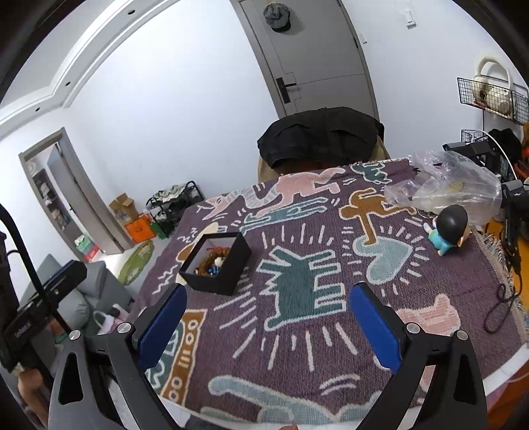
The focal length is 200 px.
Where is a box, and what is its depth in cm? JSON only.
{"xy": [224, 282], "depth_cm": 35.1}
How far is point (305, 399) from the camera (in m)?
0.185
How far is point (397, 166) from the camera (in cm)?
48.9
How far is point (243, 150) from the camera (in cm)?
181.3
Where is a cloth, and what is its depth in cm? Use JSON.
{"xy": [339, 136], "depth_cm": 66.3}
